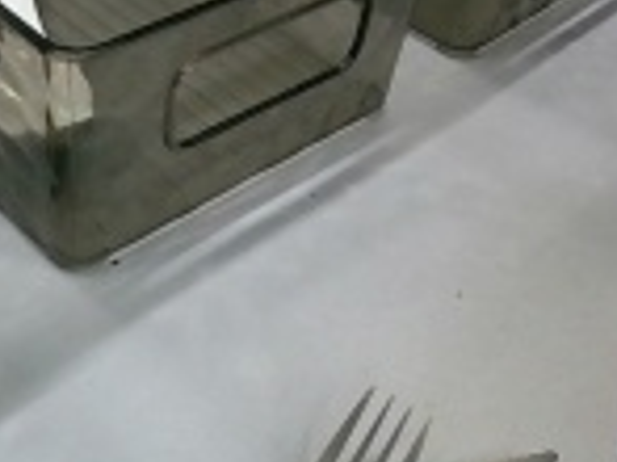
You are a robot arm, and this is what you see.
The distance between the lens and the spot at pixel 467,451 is 24.7 centimeters.
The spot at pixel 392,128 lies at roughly 34.7 centimeters from the camera.
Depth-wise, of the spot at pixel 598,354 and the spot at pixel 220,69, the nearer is the spot at pixel 598,354.
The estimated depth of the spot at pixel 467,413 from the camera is 25.7 centimeters.
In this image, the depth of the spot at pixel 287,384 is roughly 25.2 centimeters.
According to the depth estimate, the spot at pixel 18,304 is 25.5 centimeters from the camera.
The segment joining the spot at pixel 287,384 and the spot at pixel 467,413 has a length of 5.1 centimeters.
